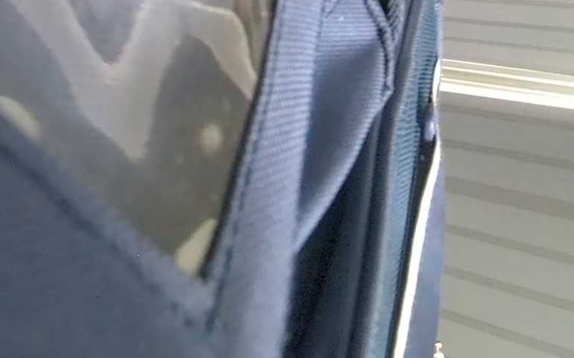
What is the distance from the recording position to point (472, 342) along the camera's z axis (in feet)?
2.676

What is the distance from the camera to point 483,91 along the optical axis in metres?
0.879

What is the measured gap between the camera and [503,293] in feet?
2.693

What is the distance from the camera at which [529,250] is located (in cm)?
82.5

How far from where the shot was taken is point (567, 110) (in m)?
0.853

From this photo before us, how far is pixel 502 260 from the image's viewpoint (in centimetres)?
82.9
